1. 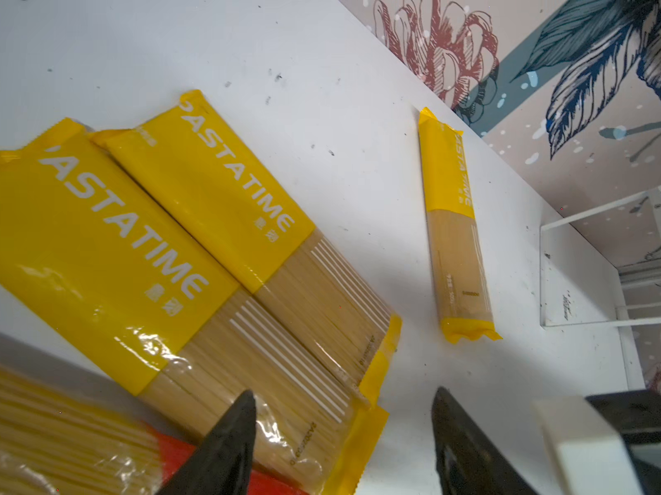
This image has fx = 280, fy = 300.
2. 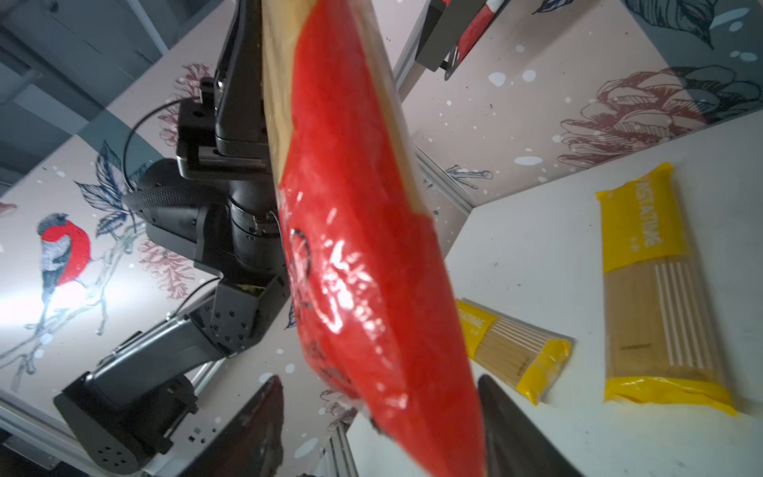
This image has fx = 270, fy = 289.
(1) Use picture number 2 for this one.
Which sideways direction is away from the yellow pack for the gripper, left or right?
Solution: Left.
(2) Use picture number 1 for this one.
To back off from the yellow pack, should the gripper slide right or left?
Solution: Right.
